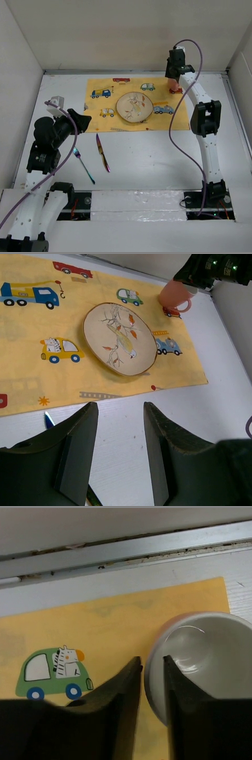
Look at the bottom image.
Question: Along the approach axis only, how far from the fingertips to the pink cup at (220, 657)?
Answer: 2.9cm

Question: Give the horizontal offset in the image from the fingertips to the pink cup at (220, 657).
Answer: 6.0cm to the right

